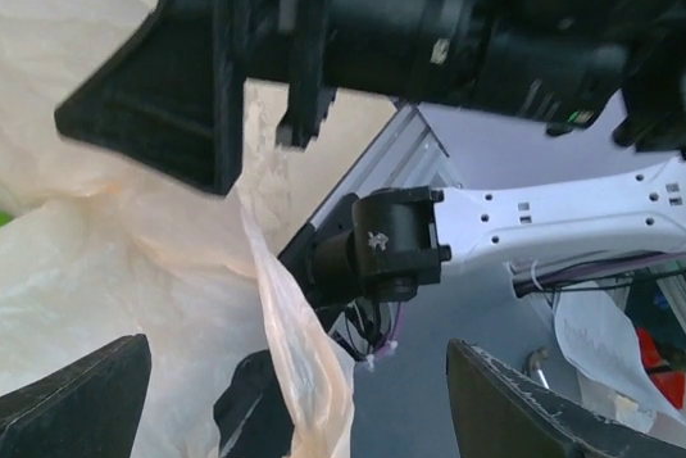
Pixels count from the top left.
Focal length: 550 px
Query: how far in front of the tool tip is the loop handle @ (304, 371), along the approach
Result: 46 millimetres
